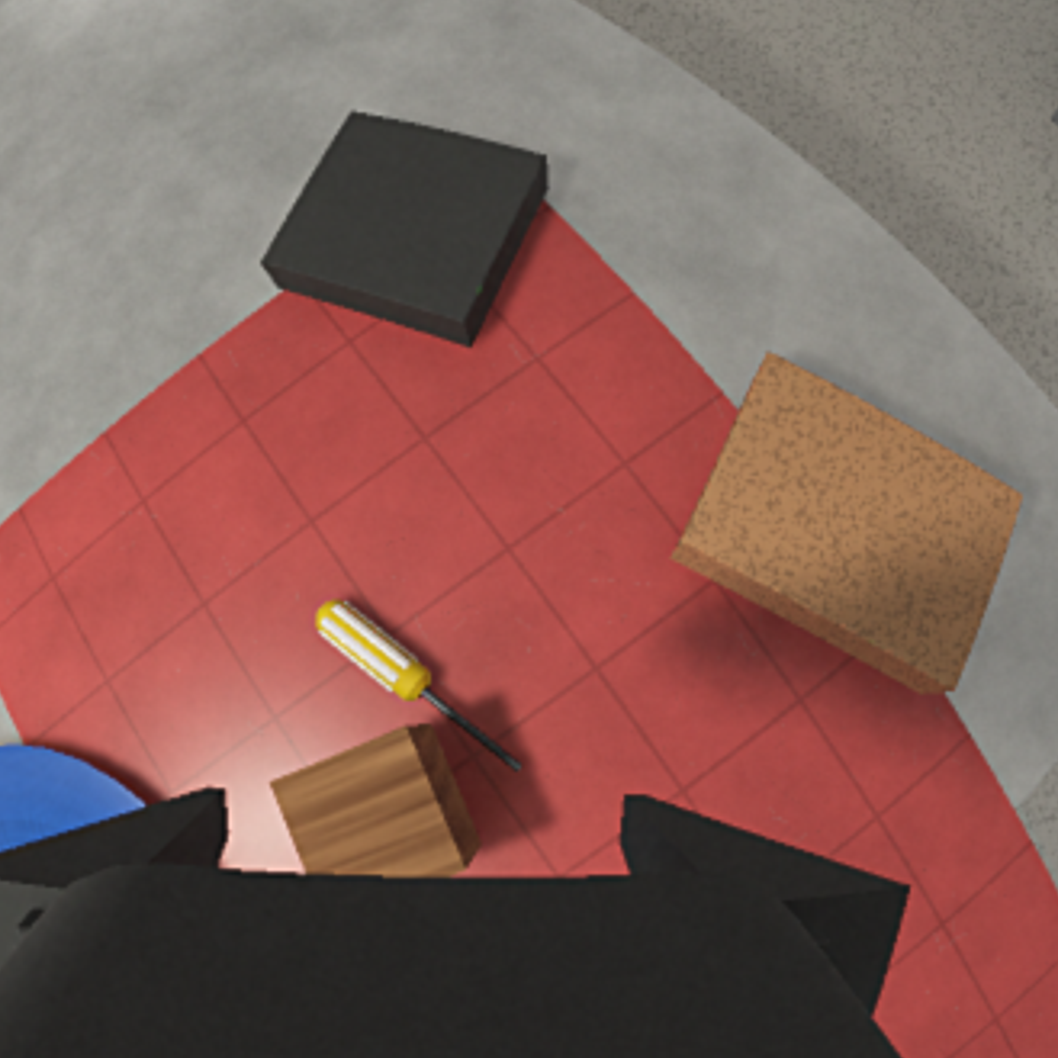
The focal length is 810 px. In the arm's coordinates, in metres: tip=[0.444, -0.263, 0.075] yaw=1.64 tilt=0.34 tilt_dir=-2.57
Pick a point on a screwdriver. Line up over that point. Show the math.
Screwdriver: at (390, 664)
Spot straight below the gripper: (495, 765)
Offset right in the image ~ -0.039 m
Offset up in the image ~ 0.039 m
Image right, in the arm's axes = (cos(yaw), sin(yaw)) = (cos(1.64), sin(1.64)) = (-0.069, 0.998)
Image up, in the arm's axes = (-sin(yaw), cos(yaw)) = (-0.998, -0.069)
Move = offset right * image right + offset up * image up = -0.039 * (-0.069, 0.998) + 0.039 * (-0.998, -0.069) = (-0.036, -0.042) m
Target = tip + move = (0.444, -0.263) + (-0.036, -0.042) = (0.408, -0.305) m
Length of the move = sqrt((-0.036)**2 + (-0.042)**2) = 0.055 m
Lined up already (within 0.02 m)? 0.055 >= 0.02, so no
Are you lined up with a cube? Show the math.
Cube: at (381, 808)
Spot straight below the gripper: (495, 765)
Offset right in the image ~ -0.034 m
Offset up in the image ~ -0.013 m
Image right, in the arm's axes = (cos(yaw), sin(yaw)) = (cos(1.64), sin(1.64)) = (-0.069, 0.998)
Image up, in the arm's axes = (-sin(yaw), cos(yaw)) = (-0.998, -0.069)
Move = offset right * image right + offset up * image up = -0.034 * (-0.069, 0.998) + (-0.013) * (-0.998, -0.069) = (0.015, -0.033) m
Target = tip + move = (0.444, -0.263) + (0.015, -0.033) = (0.459, -0.296) m
Length of the move = sqrt(0.015**2 + (-0.033)**2) = 0.036 m
Lined up (within 0.02 m)? 0.036 >= 0.02, so no
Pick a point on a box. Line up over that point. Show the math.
Box: at (853, 525)
Spot straight below the gripper: (495, 765)
Offset right in the image ~ 0.136 m
Offset up in the image ~ 0.087 m
Image right, in the arm's axes = (cos(yaw), sin(yaw)) = (cos(1.64), sin(1.64)) = (-0.069, 0.998)
Image up, in the arm's axes = (-sin(yaw), cos(yaw)) = (-0.998, -0.069)
Move = offset right * image right + offset up * image up = 0.136 * (-0.069, 0.998) + 0.087 * (-0.998, -0.069) = (-0.096, 0.130) m
Target = tip + move = (0.444, -0.263) + (-0.096, 0.130) = (0.348, -0.133) m
Length of the move = sqrt((-0.096)**2 + 0.130**2) = 0.162 m
Lined up already (within 0.02 m)? 0.162 >= 0.02, so no
